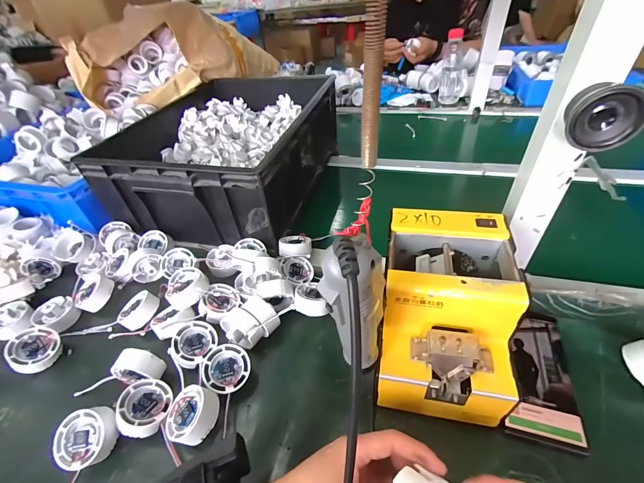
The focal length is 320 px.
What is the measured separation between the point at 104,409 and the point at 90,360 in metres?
0.117

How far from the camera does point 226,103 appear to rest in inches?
31.43

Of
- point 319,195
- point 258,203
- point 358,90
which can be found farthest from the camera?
point 358,90

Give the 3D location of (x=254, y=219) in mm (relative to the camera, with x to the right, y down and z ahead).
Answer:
(-108, -36, 508)

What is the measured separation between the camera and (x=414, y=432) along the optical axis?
0.336 metres

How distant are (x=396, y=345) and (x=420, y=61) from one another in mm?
1226

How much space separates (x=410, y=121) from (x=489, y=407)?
35.22 inches

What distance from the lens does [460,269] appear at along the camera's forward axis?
374 millimetres

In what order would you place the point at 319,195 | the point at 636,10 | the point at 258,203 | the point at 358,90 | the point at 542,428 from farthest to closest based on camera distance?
the point at 358,90
the point at 319,195
the point at 258,203
the point at 542,428
the point at 636,10

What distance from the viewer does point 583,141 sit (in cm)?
27.4

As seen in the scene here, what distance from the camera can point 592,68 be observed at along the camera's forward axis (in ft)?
0.863

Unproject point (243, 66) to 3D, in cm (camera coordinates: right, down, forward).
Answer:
(-23.5, -52.6, 94.9)

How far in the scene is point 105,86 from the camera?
826 millimetres

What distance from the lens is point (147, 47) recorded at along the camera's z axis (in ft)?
2.836

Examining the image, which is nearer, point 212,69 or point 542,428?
point 542,428

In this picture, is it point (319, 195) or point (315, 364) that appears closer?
point (315, 364)

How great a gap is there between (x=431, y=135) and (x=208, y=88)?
71.7cm

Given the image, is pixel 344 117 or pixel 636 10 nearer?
pixel 636 10

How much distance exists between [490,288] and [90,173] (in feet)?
2.043

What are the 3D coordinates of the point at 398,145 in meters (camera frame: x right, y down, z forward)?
(0.258, -0.325, 1.069)

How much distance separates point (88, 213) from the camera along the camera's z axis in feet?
1.906

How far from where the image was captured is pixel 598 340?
386mm

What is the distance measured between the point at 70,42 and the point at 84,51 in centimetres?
2.9
